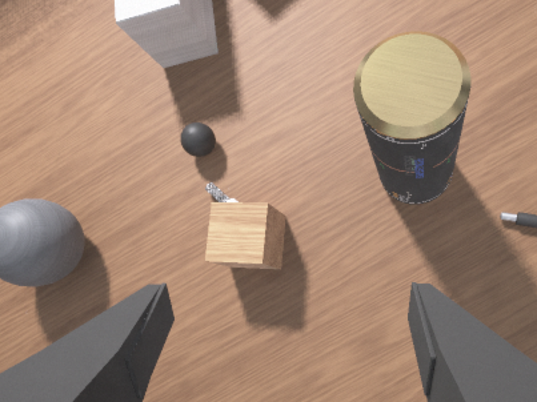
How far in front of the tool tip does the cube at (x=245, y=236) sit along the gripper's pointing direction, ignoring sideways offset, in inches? 6.4 inches.
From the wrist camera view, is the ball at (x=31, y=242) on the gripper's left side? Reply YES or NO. YES.
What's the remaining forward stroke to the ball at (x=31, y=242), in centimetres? 17.1 centimetres.
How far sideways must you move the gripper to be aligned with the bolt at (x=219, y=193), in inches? Left: 2.9 inches.
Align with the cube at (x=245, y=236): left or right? Left.
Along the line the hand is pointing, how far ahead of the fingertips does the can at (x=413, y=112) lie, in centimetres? 10.1 centimetres.
